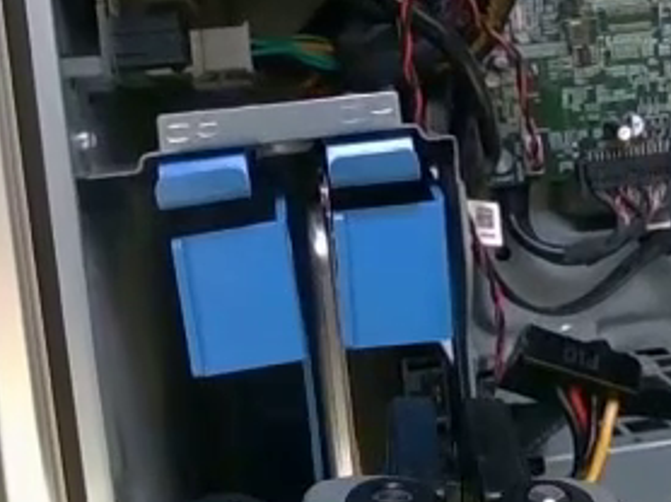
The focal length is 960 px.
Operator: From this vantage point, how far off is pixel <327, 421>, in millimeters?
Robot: Depth: 194 mm.
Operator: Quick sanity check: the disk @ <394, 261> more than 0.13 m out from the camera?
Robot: Yes.
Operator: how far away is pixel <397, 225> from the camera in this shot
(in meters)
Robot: It's 0.179 m away.
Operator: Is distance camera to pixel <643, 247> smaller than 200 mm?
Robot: No.
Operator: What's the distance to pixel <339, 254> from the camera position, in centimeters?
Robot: That's 18.0 cm.
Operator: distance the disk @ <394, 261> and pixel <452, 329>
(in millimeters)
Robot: My estimate is 18 mm.
